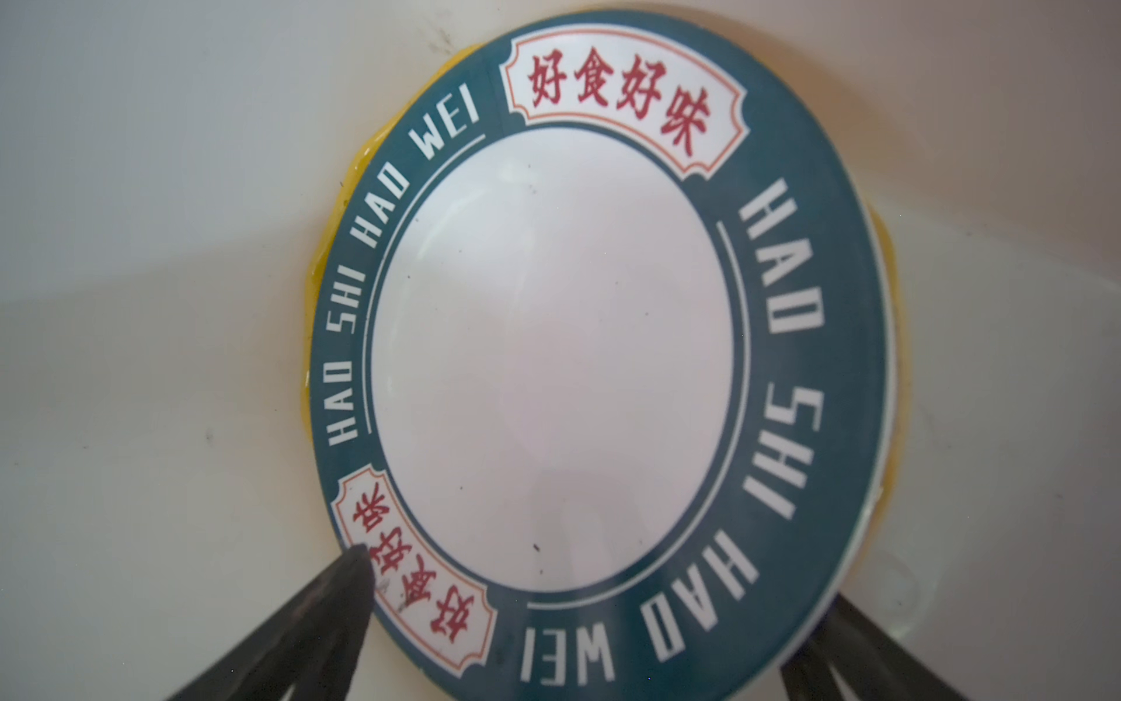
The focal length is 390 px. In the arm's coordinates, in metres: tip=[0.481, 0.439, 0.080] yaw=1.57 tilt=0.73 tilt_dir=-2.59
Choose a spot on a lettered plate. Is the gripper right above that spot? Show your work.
Lettered plate: pixel (558, 364)
Where the gripper would land: (592, 536)
Error right in the picture ≈ -0.008 m
Error up in the picture ≈ 0.047 m
Picture right, in the arm's axes = (cos(yaw), sin(yaw)) = (cos(1.57), sin(1.57)) = (0.001, 1.000)
Picture up, in the arm's axes = (-sin(yaw), cos(yaw)) = (-1.000, 0.001)
Move = error right * picture right + error up * picture up = -0.008 * (0.001, 1.000) + 0.047 * (-1.000, 0.001) = (-0.047, -0.008) m
New position = tip + move = (0.481, 0.439) + (-0.047, -0.008) = (0.434, 0.431) m
Length of the move = sqrt((-0.047)^2 + (-0.008)^2) = 0.048 m
Lined up (within 0.02 m)? 0.048 >= 0.02, so no
